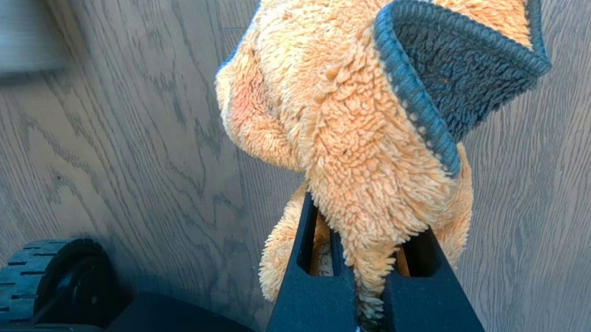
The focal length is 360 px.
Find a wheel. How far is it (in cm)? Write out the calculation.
Position in the image: (27, 279)
Opposite edges: (14, 253), (52, 294)
Size in pixels = √((52 - 14)² + (294 - 253)²) = 56 px
True size ≈ 6.4 cm
Distance = focal length · true size / size in pixels = 360 · 6.4 / 56 = 41.1 cm
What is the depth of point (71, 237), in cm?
48.8
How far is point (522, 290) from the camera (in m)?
0.528
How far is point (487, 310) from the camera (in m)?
0.546
